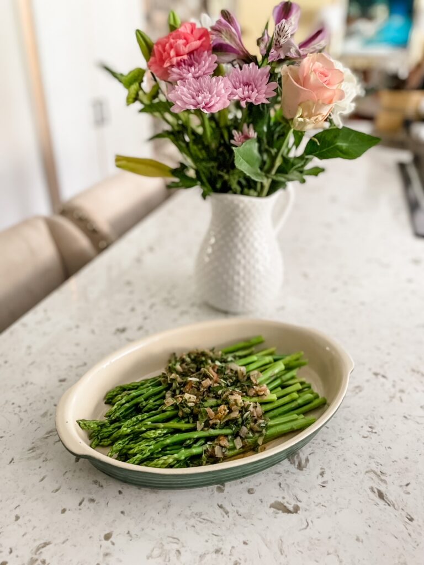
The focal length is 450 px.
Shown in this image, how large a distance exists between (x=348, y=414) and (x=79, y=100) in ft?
8.35

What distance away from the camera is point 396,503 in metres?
0.53

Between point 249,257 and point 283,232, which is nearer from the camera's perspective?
point 249,257

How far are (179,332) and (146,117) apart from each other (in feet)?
9.99

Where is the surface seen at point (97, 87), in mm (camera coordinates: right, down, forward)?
(-701, -1201, 2779)

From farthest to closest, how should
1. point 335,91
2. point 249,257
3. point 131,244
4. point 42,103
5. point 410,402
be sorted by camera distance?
point 42,103 → point 131,244 → point 249,257 → point 410,402 → point 335,91

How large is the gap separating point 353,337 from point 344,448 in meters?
0.28

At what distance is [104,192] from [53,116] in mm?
1298

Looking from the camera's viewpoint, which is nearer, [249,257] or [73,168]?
[249,257]

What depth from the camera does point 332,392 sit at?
639 millimetres

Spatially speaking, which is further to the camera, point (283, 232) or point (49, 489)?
point (283, 232)

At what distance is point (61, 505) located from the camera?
525mm

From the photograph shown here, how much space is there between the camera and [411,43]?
4895 millimetres

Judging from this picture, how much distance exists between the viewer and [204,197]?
74cm

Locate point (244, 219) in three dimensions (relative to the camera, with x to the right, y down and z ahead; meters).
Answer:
(0.06, -0.11, 0.81)

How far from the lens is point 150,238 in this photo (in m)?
1.26

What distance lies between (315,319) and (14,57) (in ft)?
6.82

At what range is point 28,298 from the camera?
107 cm

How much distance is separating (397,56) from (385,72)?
3119 millimetres

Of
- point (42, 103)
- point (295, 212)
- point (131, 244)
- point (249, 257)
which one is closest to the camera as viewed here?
point (249, 257)

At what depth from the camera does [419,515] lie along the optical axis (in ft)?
1.69

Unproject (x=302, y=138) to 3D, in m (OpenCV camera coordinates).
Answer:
(0.14, -0.22, 0.70)

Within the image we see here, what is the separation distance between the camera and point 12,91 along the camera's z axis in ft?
7.20
